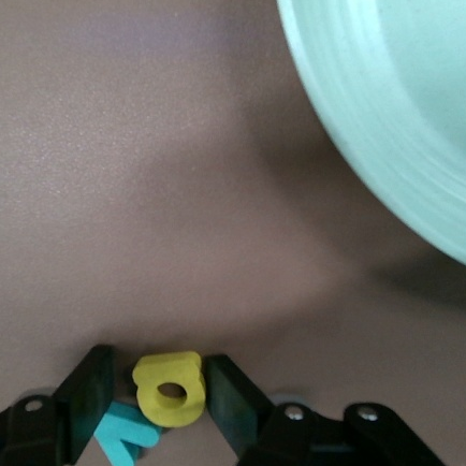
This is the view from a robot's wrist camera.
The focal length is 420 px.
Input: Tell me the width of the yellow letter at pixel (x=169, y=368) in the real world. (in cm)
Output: 2.4 cm
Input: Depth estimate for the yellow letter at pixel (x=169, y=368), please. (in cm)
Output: 14.3 cm
